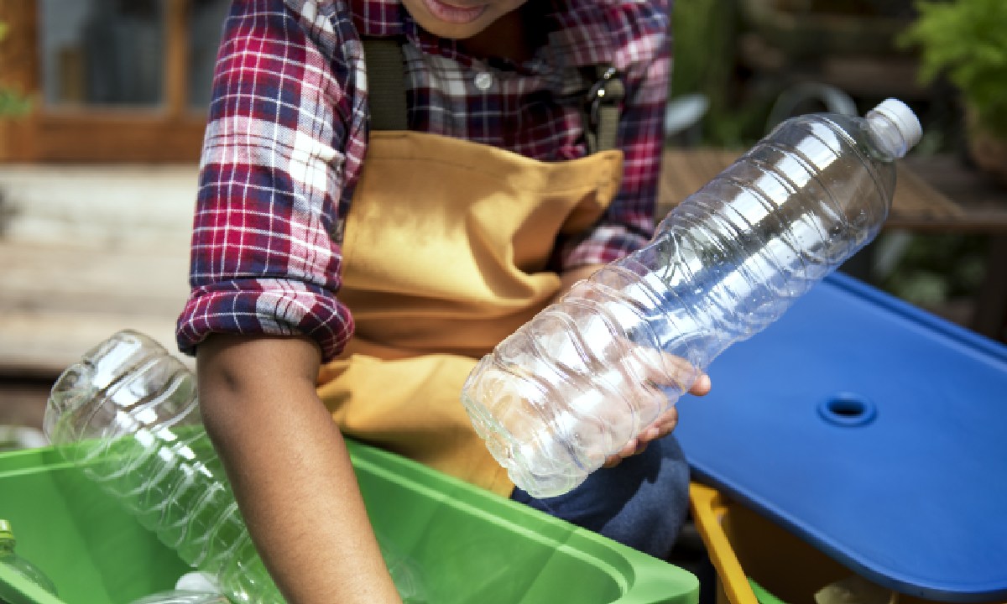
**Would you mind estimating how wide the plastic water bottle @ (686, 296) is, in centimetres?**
Maybe 8.3 centimetres.

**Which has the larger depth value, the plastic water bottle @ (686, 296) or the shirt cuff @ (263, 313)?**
The plastic water bottle lies farther out.

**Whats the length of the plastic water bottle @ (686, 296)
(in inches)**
It measures roughly 13.7 inches.

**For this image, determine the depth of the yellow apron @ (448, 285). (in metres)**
Maybe 1.136 metres.

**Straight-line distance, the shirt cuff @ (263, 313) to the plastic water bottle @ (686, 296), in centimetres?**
Best guess: 30.5 centimetres.

